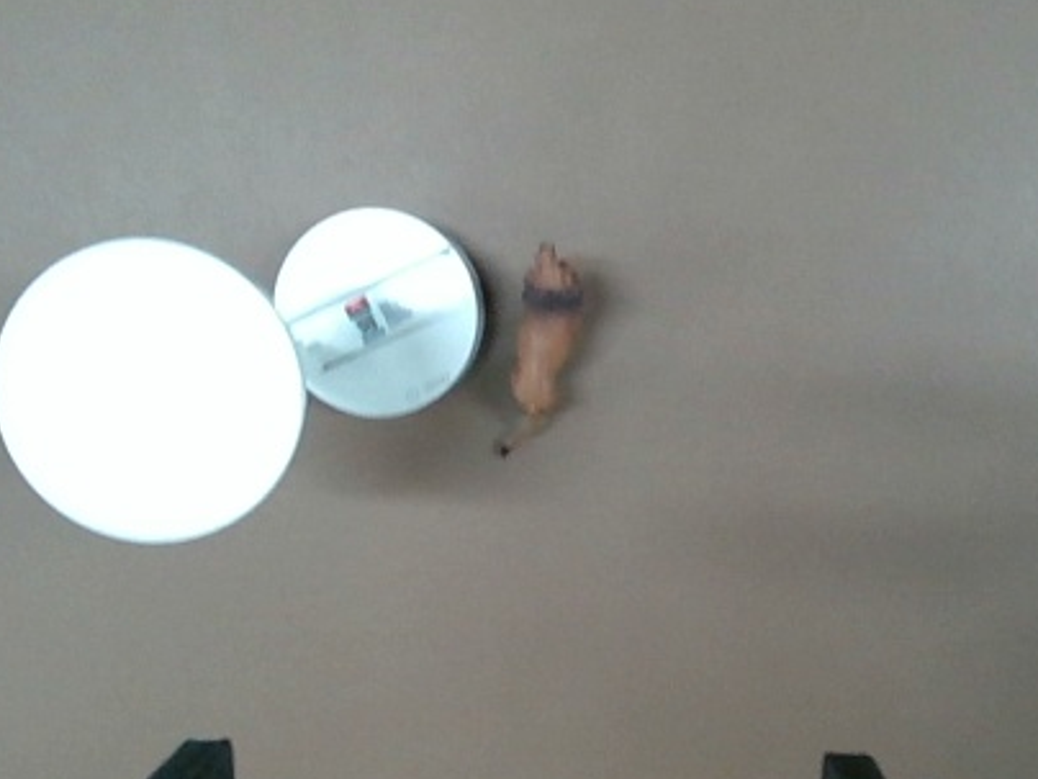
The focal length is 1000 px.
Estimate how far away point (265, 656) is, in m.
0.637
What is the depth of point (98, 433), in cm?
38.8
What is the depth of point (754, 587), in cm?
62.5
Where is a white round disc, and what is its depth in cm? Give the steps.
Location: (152, 402)
Edges: (77, 252), (215, 528)
Span in the image = √((215 − 77)² + (528 − 252)²) = 309 px
Physical span ≈ 11.8 cm
Depth = focal length × physical span / span in the image = 1000 × 11.8 / 309 = 38.2 cm
